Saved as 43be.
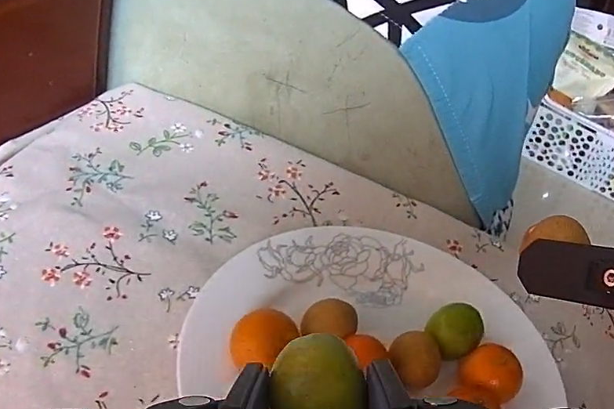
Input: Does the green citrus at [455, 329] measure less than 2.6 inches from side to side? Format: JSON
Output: {"value": true}
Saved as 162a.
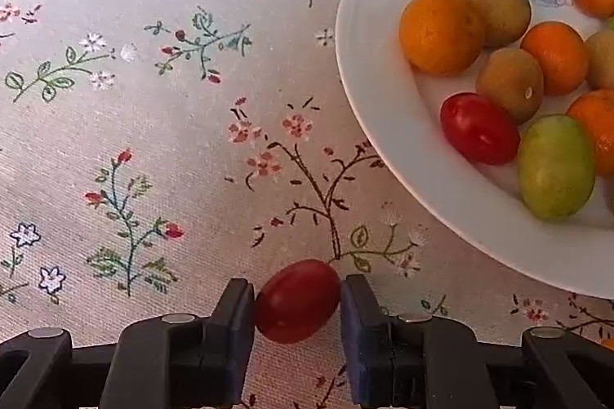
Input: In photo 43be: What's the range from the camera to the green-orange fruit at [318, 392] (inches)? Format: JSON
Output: {"value_in": 5.5}
